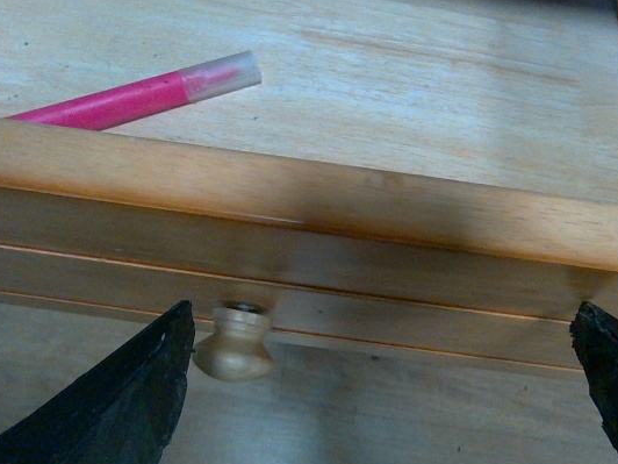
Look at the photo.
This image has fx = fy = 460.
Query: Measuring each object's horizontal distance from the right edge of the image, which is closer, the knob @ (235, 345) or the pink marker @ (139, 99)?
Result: The knob.
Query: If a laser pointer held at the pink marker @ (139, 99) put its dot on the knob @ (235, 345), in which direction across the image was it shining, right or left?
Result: Right.
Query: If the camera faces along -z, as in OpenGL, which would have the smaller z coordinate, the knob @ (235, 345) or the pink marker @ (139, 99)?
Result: The pink marker.
